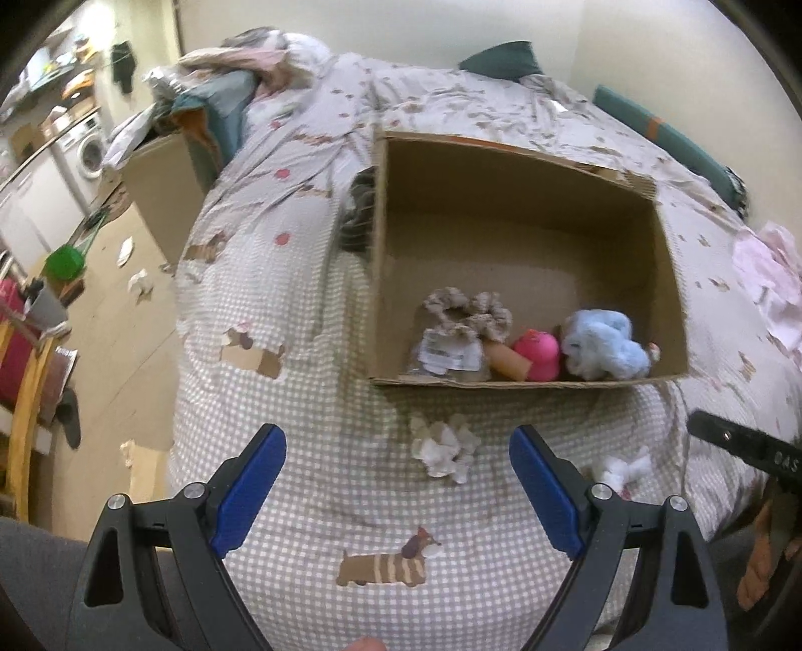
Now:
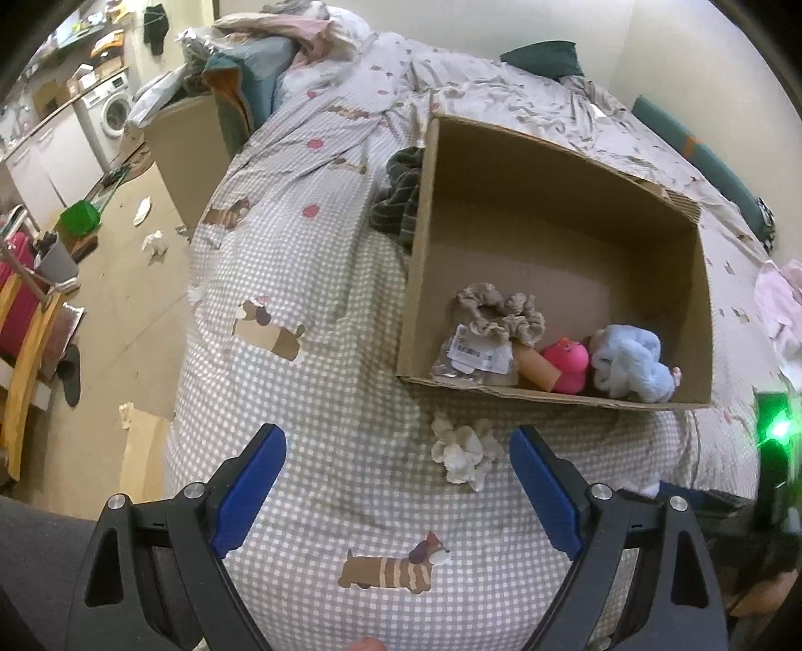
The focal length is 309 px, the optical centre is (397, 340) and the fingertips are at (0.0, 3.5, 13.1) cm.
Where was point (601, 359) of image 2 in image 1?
[570, 345]
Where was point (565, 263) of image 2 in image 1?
[529, 258]
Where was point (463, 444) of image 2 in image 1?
[437, 438]
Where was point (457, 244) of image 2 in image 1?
[421, 254]
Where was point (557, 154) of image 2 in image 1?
[509, 157]
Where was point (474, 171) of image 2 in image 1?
[426, 183]
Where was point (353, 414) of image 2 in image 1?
[334, 422]
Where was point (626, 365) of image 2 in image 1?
[594, 347]
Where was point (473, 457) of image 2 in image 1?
[449, 450]
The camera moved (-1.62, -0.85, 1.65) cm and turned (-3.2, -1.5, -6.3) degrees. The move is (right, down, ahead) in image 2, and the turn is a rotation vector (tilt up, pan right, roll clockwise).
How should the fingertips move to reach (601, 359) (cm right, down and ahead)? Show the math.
Match in image 1: (570, 345)
Lens distortion: too large to triangulate
Estimated depth ~ 22.8 cm
Right of the camera ~ 17.8 cm
Down from the camera ~ 1.6 cm
Offset = (right, down, depth) - fingertips = (17.8, 1.6, 22.8) - (0.0, 3.5, 13.1) = (17.8, -1.9, 9.7) cm
Would closing now pinch that exact spot? no
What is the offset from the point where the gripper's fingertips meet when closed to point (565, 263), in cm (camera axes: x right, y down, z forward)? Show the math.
Match in image 1: (529, 258)
Lens distortion: too large to triangulate
Estimated depth ~ 27.7 cm
Right of the camera ~ 17.3 cm
Down from the camera ~ -8.0 cm
Offset = (right, down, depth) - fingertips = (17.3, -8.0, 27.7) - (0.0, 3.5, 13.1) = (17.3, -11.5, 14.6) cm
Would closing now pinch that exact spot? no
